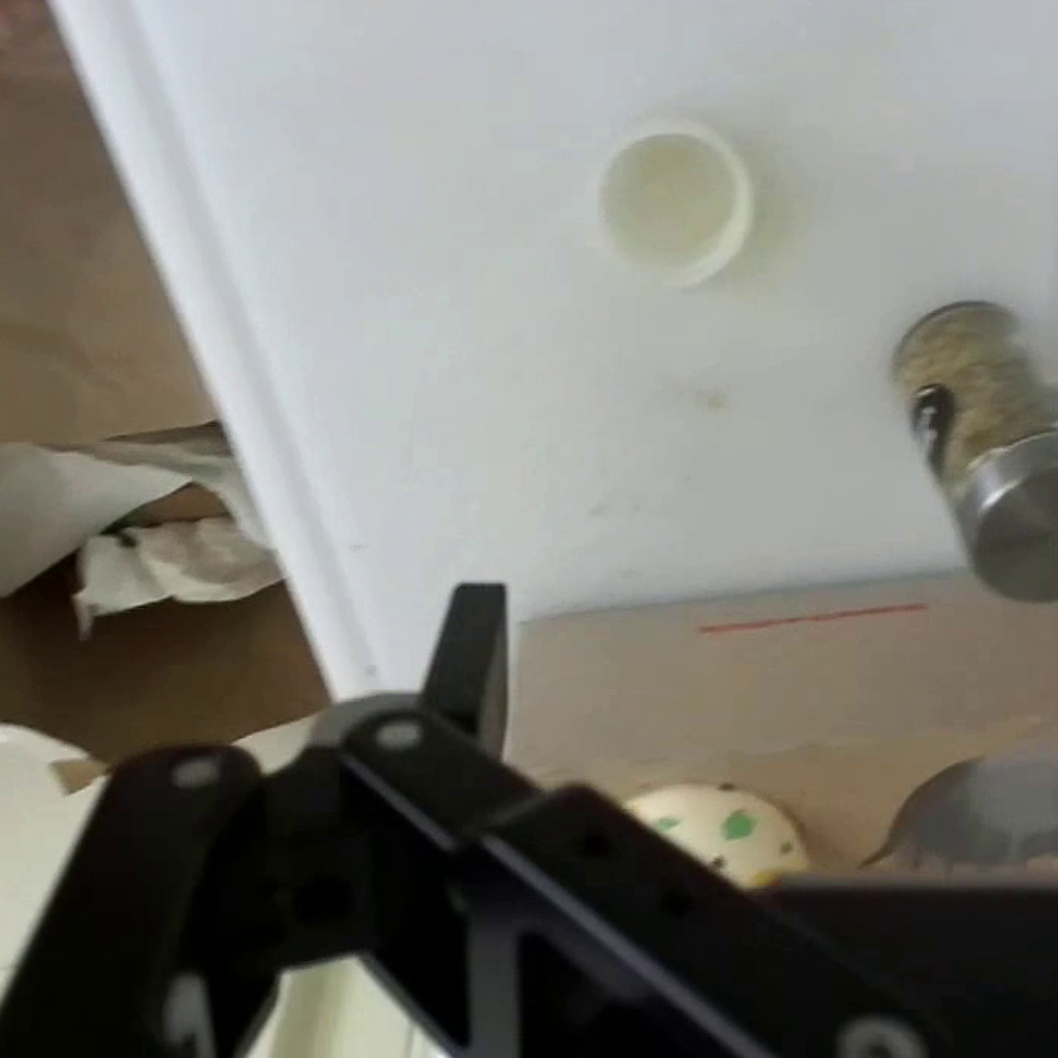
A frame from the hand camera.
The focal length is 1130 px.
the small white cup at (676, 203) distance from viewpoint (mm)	324
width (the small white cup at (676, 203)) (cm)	4
